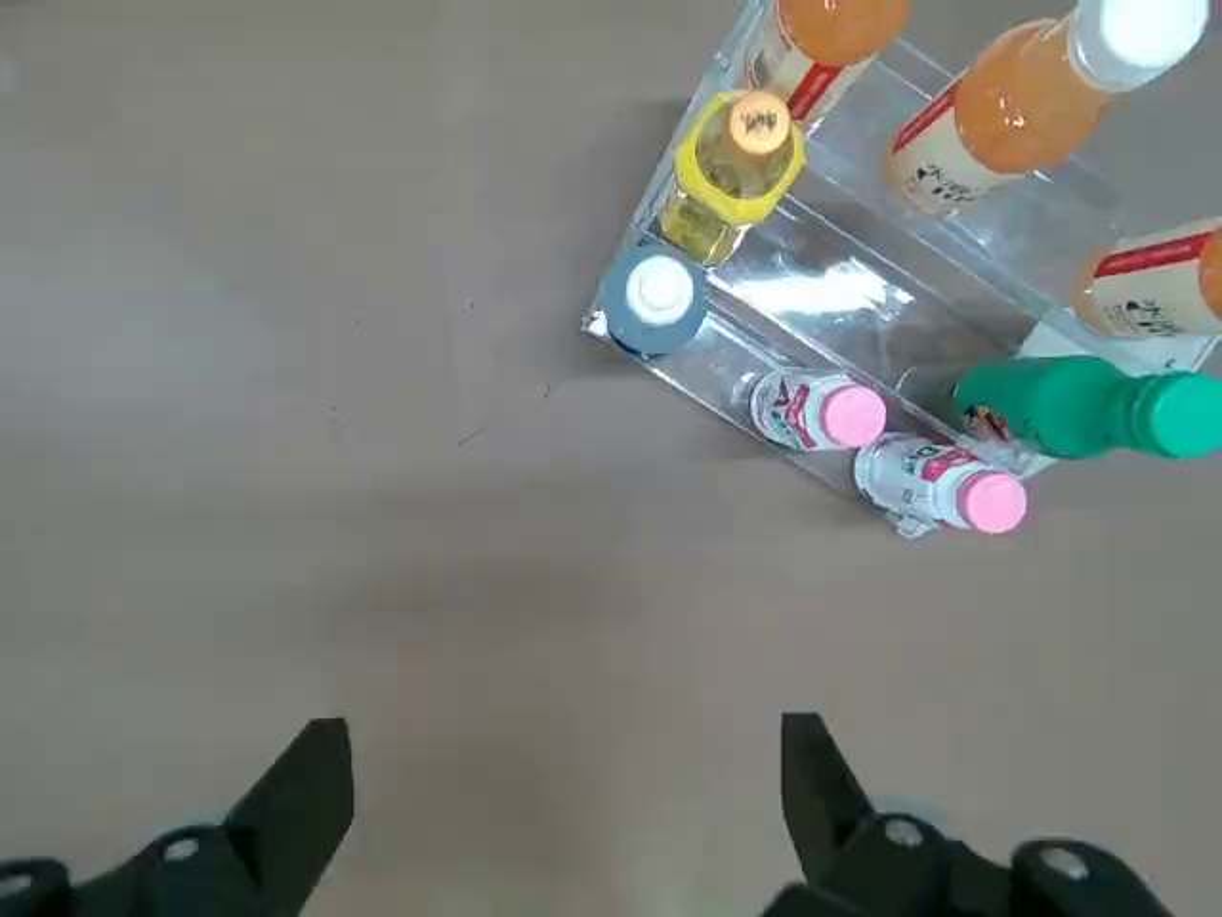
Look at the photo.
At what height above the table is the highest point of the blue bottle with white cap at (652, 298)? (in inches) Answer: 8.6 inches.
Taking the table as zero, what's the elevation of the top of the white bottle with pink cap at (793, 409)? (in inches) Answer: 7.8 inches.
